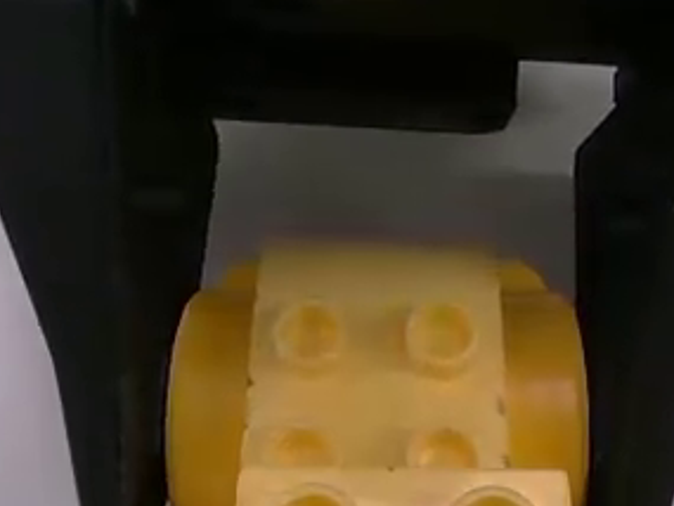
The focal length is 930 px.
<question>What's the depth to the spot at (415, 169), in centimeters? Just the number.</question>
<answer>18</answer>
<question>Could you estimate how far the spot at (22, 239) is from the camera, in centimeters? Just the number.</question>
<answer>11</answer>
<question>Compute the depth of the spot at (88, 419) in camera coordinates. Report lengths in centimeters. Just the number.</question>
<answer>11</answer>
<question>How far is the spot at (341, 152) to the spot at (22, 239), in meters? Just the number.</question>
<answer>0.08</answer>
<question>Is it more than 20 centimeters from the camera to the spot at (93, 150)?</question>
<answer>no</answer>
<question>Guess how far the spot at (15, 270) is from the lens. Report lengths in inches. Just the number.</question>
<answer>7</answer>
